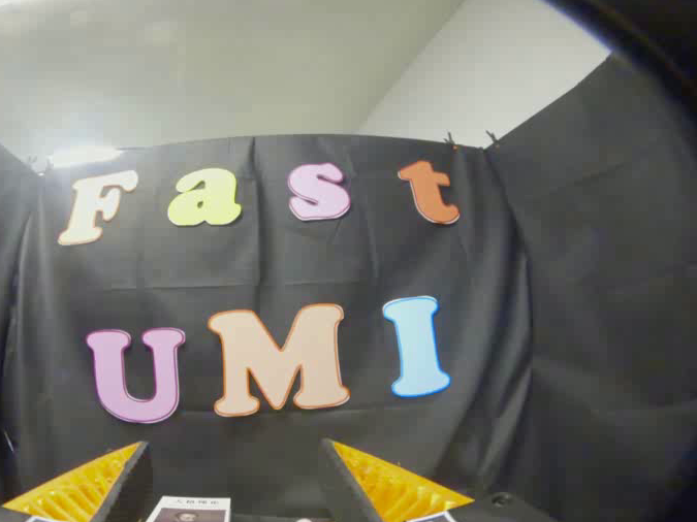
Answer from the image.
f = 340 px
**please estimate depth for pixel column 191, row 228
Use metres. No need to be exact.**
Around 0.97 metres

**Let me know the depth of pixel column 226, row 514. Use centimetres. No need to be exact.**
Around 46 centimetres

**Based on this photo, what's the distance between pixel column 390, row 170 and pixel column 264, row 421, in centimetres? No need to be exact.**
Around 102 centimetres

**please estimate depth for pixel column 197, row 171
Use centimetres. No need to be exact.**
Around 108 centimetres

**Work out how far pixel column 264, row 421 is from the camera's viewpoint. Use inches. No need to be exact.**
Around 30 inches

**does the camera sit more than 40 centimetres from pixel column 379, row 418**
Yes

